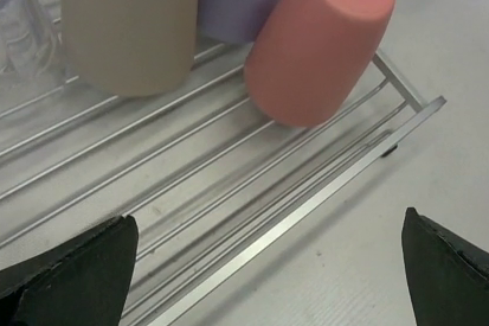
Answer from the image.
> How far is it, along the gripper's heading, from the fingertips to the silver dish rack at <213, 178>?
5.9 inches.
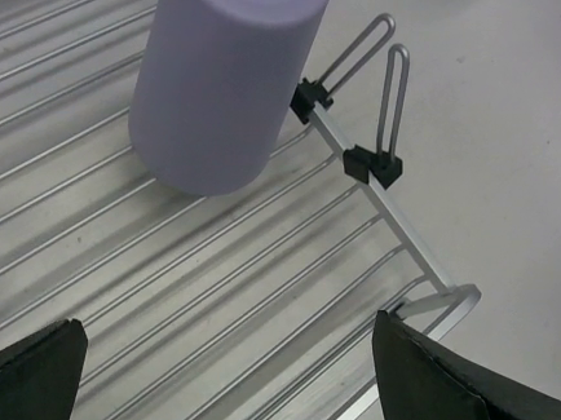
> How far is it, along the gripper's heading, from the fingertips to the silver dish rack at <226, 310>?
4.8 inches.
